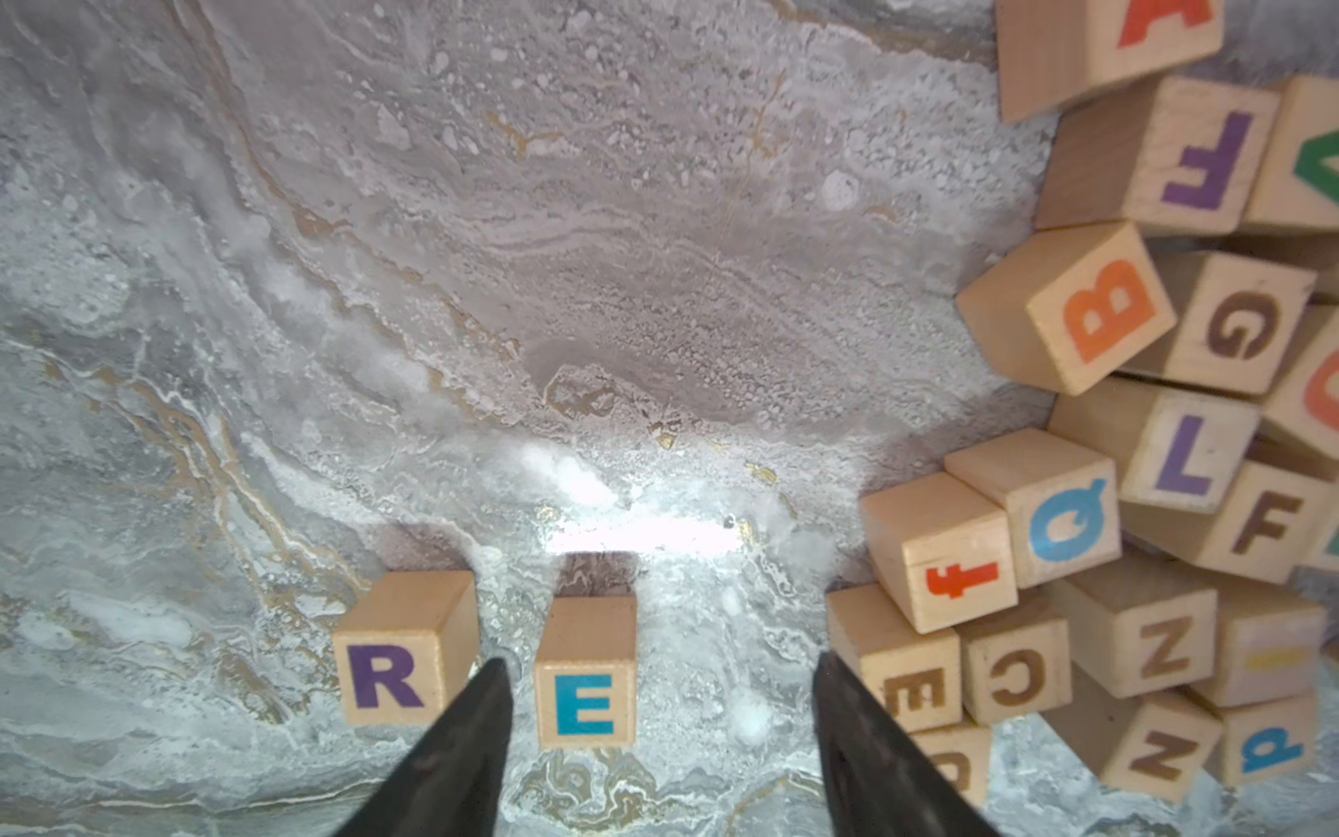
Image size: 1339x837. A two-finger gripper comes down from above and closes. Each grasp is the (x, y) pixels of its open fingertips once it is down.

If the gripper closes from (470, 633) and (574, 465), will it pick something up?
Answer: No

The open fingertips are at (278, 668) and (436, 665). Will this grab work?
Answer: No

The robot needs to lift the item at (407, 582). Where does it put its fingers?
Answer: [[419, 519], [438, 717]]

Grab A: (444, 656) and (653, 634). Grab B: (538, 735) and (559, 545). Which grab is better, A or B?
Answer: B

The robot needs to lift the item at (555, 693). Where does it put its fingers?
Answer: [[515, 649], [671, 647]]

